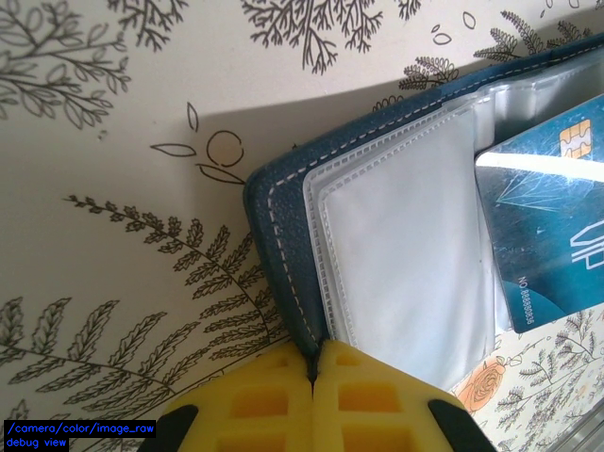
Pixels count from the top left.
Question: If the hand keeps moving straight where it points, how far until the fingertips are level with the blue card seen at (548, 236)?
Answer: ~34mm.

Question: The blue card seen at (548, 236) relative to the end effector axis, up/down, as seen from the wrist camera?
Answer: Up 19mm.

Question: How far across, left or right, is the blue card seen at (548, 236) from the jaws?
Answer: Right 75mm.

